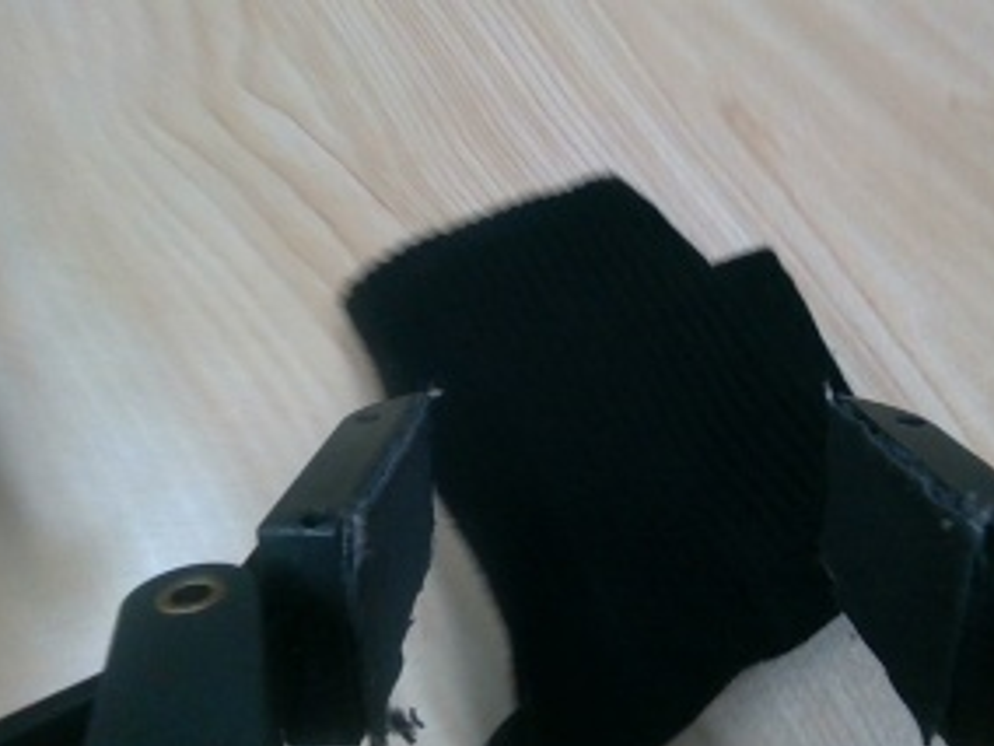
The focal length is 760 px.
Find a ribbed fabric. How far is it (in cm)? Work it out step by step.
Location: (628, 362)
Edges: (552, 198), (705, 705)
Size in pixels = sqrt((705 - 552)**2 + (705 - 198)**2) = 530 px
Real size ~ 11.5 cm
Depth = focal length * real size / size in pixels = 760 * 11.5 / 530 = 16.5 cm
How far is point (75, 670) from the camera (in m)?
0.139
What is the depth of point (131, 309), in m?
0.171
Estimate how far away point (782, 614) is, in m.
0.140
